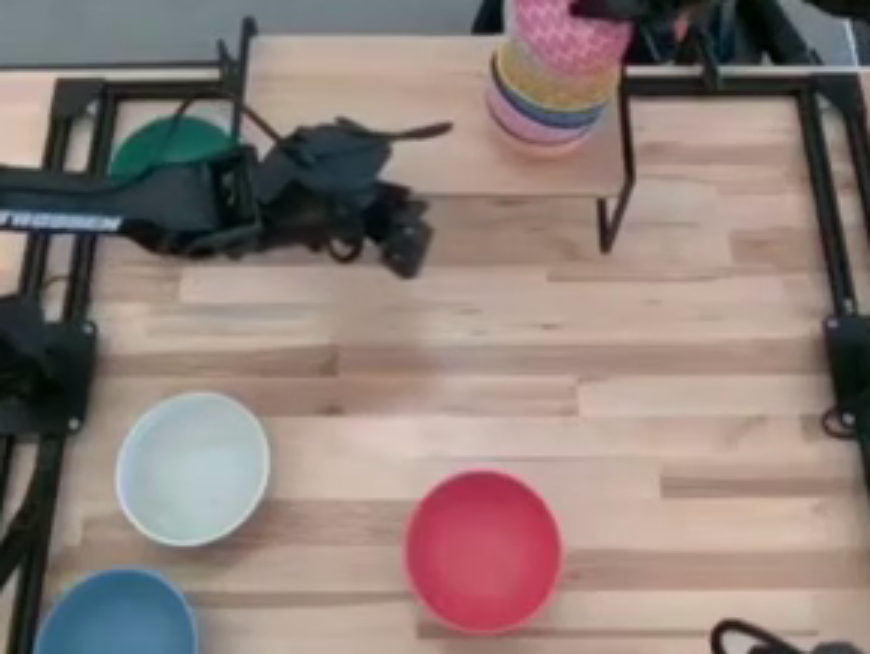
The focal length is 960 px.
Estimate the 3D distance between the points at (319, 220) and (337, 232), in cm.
3.0
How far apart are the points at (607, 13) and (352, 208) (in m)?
0.28
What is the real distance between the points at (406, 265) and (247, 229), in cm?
15.4
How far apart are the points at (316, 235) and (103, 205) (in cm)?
19.1
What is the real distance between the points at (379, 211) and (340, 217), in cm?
4.1
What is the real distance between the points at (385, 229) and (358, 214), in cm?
3.3
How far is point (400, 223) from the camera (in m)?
0.85
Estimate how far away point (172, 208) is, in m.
0.76
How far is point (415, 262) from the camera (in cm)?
85.9
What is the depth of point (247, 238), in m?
0.78
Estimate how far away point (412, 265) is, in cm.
85.8
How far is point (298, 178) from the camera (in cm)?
76.1
